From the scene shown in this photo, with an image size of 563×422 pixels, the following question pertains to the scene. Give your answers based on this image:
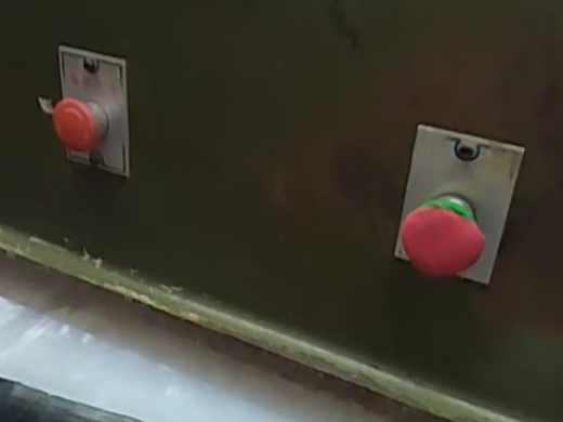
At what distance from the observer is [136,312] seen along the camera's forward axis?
54.9 cm

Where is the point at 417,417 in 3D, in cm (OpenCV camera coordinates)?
(9.1, 13.9, 46.0)

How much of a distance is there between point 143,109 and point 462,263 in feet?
1.118

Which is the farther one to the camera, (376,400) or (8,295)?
(8,295)

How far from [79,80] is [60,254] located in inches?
6.17

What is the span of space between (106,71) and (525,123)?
0.281 metres

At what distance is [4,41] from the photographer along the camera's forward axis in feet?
1.406

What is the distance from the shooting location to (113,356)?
1.833ft

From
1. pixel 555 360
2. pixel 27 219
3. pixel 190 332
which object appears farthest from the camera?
pixel 27 219

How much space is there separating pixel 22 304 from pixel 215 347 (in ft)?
0.696

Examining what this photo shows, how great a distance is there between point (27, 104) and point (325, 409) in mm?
324

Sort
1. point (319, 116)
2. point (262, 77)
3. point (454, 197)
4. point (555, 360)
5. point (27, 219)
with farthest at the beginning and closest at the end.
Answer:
point (319, 116), point (27, 219), point (262, 77), point (555, 360), point (454, 197)

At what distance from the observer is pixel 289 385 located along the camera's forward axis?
0.494 metres

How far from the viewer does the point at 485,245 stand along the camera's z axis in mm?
403

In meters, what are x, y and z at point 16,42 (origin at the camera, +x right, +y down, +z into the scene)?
(-0.169, -0.107, 0.426)

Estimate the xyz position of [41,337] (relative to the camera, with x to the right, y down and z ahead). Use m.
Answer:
(-0.207, 0.109, 0.578)

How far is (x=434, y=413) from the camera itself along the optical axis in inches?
17.95

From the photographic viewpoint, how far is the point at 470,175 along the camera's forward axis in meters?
0.399

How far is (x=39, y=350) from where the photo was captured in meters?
0.559

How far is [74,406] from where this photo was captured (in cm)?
50.4

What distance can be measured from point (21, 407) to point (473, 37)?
15.96 inches

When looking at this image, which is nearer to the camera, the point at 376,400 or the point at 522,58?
the point at 522,58
